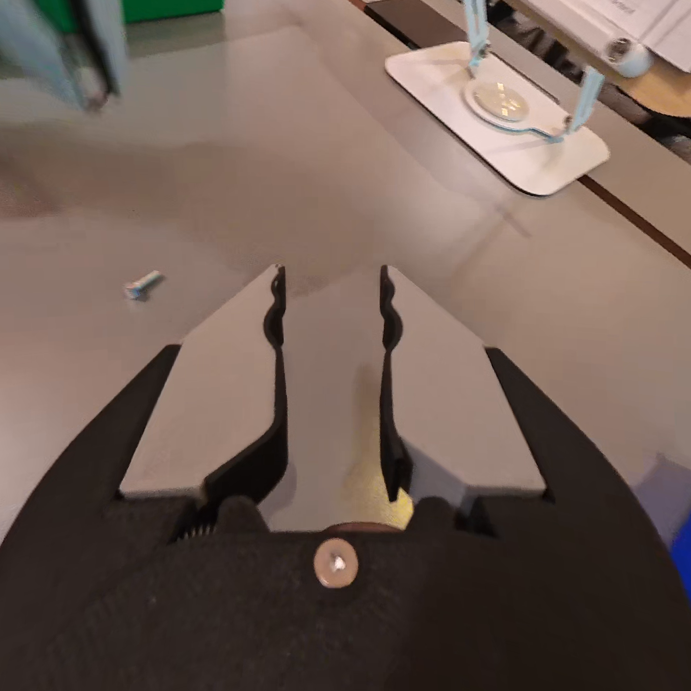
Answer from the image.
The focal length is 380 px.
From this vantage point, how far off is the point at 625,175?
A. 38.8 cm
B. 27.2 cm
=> A
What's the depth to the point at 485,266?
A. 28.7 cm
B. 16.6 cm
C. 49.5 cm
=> A
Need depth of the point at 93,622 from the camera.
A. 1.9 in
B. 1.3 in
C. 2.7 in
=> A
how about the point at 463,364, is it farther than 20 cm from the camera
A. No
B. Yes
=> A
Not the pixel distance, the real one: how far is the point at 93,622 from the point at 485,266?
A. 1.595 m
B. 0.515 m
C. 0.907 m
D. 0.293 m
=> D
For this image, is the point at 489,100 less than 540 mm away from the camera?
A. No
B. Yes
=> B
